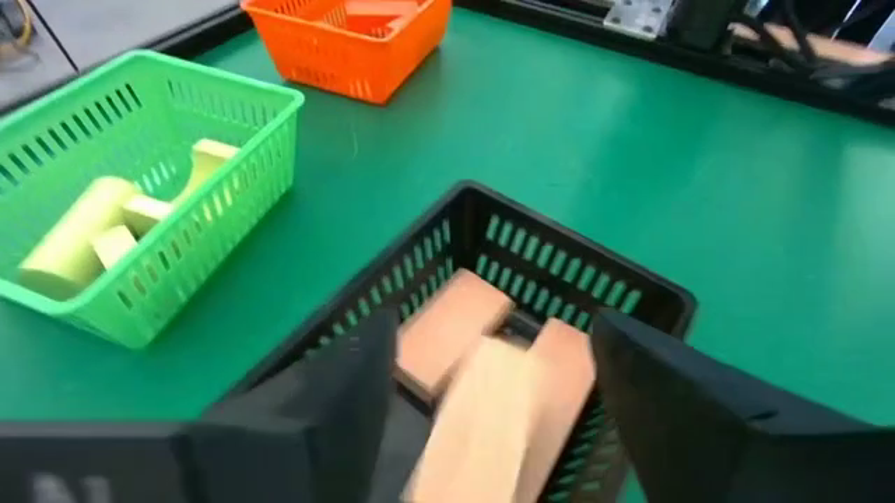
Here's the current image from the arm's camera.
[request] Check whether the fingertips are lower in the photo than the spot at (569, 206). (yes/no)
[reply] Yes.
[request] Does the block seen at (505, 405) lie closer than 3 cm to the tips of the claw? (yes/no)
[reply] No.
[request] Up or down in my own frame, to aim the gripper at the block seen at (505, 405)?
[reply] Down.
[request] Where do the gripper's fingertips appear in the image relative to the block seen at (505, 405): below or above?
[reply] Above.
